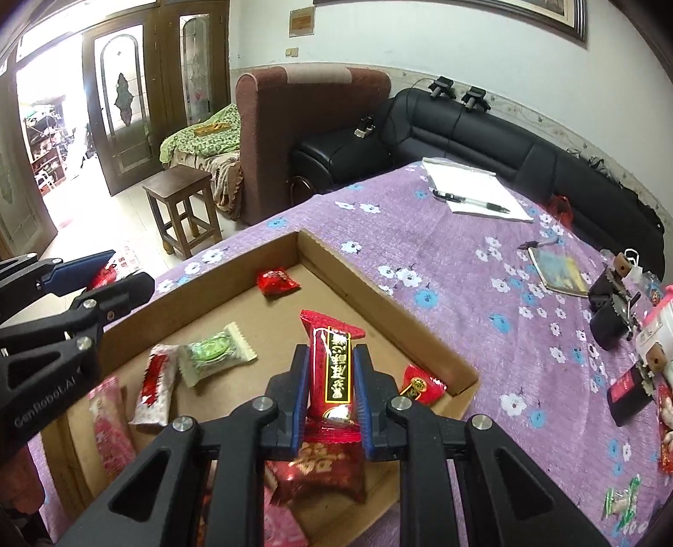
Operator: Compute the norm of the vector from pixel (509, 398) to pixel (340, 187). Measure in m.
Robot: About 1.113m, straight-line.
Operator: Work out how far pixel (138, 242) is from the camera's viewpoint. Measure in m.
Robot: Its depth is about 1.418m.
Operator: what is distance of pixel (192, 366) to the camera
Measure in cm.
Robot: The depth is 15.7cm.
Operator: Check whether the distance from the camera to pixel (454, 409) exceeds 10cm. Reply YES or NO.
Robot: YES.
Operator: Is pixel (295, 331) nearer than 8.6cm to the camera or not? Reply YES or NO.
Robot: NO.
